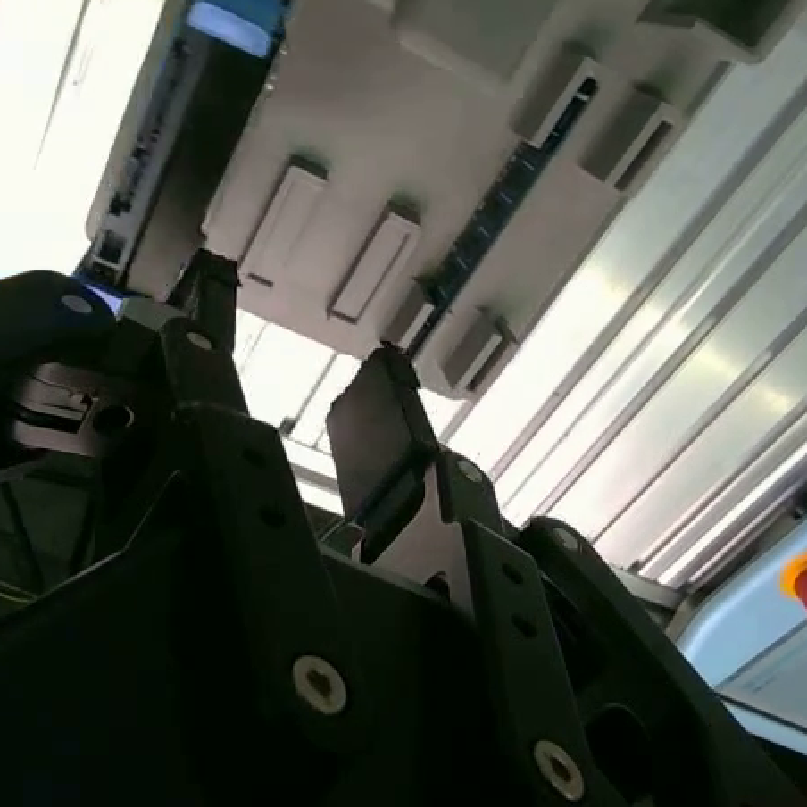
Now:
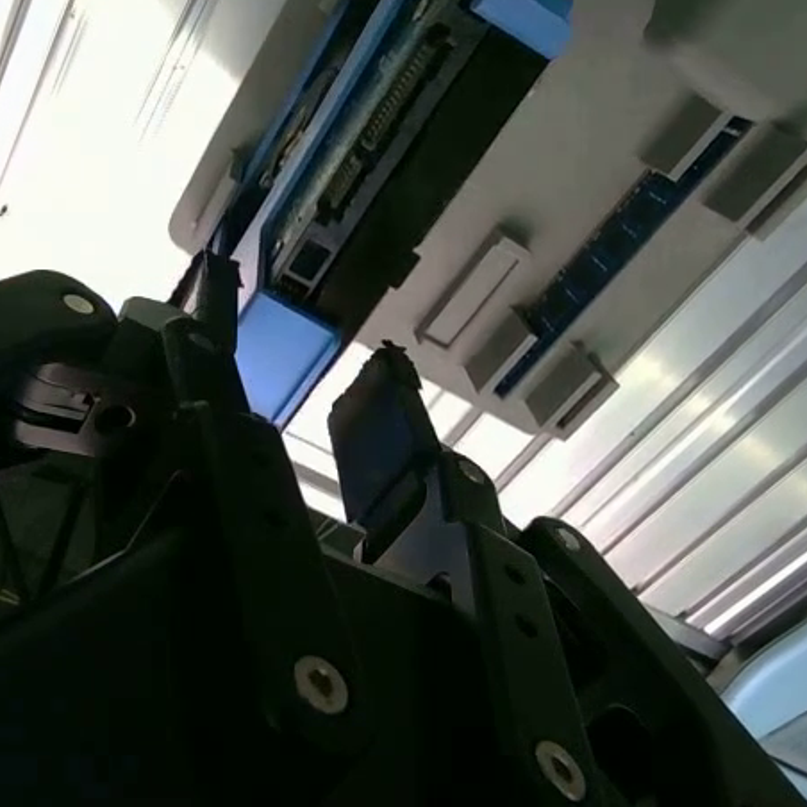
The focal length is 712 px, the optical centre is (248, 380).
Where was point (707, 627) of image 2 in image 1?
[661, 578]
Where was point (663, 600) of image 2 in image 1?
[615, 553]
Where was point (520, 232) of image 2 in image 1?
[410, 209]
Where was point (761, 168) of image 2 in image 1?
[625, 129]
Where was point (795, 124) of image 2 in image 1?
[655, 84]
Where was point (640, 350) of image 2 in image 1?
[550, 310]
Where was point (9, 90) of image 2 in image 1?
out of view
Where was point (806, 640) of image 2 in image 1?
[748, 582]
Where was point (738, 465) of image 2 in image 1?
[663, 416]
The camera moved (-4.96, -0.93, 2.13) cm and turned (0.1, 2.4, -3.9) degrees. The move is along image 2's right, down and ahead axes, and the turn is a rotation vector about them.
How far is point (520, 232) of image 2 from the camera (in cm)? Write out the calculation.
Same point in image 1: (410, 209)
Lens distortion: small
With the camera's turn undone = (410, 209) rotated by (-0.1, -2.4, 3.9) degrees = (390, 222)
Parallax in x = 390 - 520 = -130 px
Pixels from centre = 390 - 248 = 142 px
Depth = (focal length · move right - pixels from centre · move ahead) / parallax = (712 · (-4.96) - 142 · 2.13) / (-130) = (-3531.52 - 302.46) / (-130) = -3833.98 / (-130) = 29.5 cm
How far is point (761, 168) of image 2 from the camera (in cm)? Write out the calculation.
Same point in image 1: (625, 129)
Lens distortion: too large to triangulate
Depth by eye ≈ 26.6 cm
